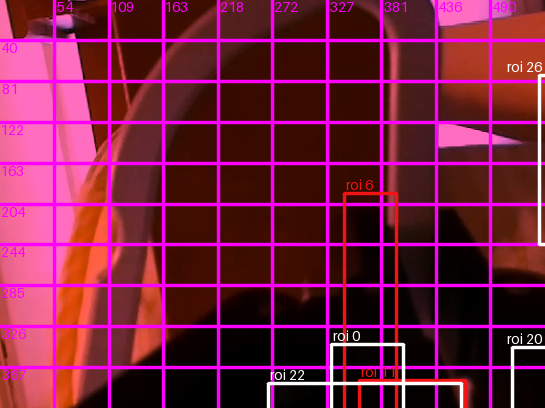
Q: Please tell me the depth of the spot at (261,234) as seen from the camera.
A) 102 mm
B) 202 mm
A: B
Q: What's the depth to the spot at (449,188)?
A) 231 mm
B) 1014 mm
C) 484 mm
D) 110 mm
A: A
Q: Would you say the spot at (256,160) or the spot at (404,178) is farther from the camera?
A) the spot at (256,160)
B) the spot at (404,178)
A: A
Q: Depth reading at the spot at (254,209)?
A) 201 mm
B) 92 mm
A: A
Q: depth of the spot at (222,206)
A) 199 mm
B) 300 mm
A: A
